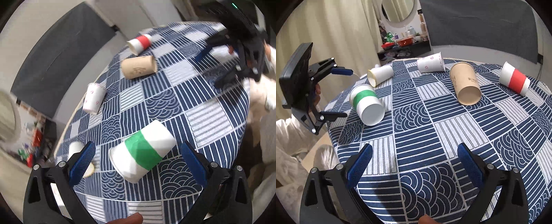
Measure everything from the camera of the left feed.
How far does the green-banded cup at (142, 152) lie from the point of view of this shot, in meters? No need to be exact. Close to 0.13 m.
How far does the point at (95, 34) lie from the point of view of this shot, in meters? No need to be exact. Close to 0.80 m.
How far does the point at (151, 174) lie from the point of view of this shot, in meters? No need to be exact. Close to 0.17 m.
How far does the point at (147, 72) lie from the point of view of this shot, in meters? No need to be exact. Close to 0.27 m.
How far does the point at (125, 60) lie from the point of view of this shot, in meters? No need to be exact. Close to 0.28 m.
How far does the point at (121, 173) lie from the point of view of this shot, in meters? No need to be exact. Close to 0.13 m.
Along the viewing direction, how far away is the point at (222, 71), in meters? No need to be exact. Somewhere near 0.17 m.
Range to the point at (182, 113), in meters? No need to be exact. Roughly 0.19 m.
